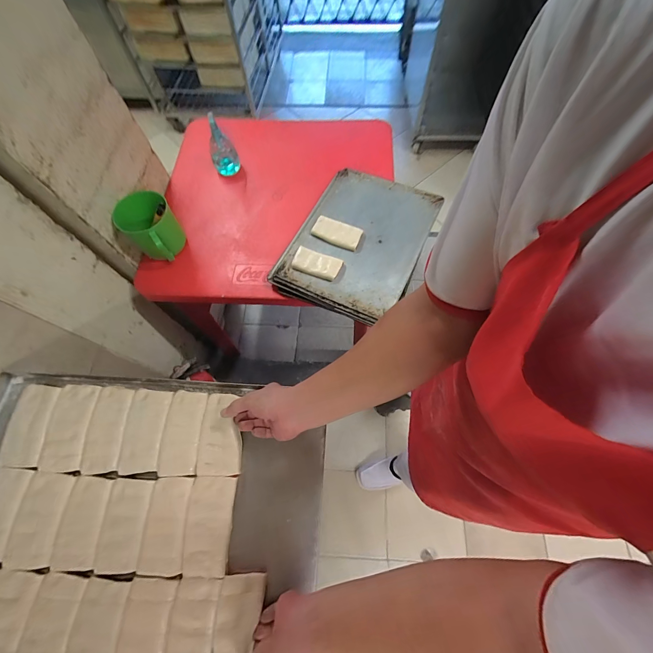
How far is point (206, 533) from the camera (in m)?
0.465
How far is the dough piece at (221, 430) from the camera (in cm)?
51.8
